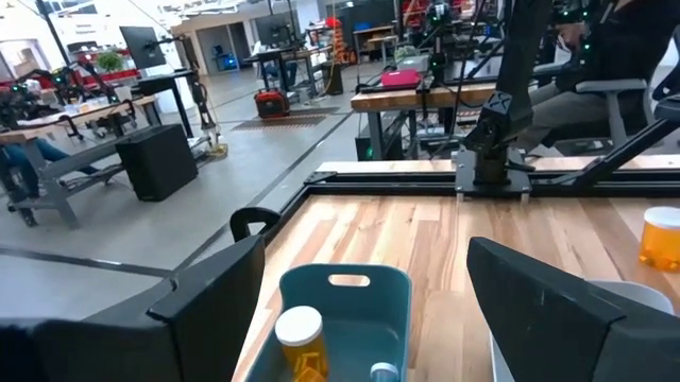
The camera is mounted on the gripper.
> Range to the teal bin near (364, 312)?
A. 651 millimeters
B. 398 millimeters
B. 398 millimeters
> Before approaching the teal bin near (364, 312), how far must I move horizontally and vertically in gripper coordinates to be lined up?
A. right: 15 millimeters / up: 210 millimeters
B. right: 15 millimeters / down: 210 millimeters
B. right: 15 millimeters / down: 210 millimeters
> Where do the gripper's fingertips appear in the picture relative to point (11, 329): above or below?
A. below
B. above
B. above
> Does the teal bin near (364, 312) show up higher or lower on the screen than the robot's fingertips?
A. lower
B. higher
A. lower
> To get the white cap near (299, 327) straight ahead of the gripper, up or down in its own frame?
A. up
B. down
B. down
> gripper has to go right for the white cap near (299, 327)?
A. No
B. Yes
A. No
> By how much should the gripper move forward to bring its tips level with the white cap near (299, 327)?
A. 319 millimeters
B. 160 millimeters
B. 160 millimeters
